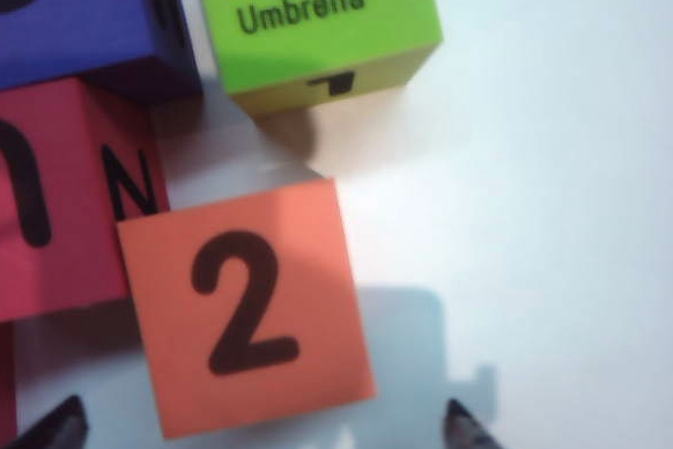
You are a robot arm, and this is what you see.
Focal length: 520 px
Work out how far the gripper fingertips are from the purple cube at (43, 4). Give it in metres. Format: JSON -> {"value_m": 0.098}
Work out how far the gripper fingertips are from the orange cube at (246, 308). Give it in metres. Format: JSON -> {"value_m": 0.028}
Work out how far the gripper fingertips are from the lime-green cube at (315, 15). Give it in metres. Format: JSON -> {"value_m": 0.083}
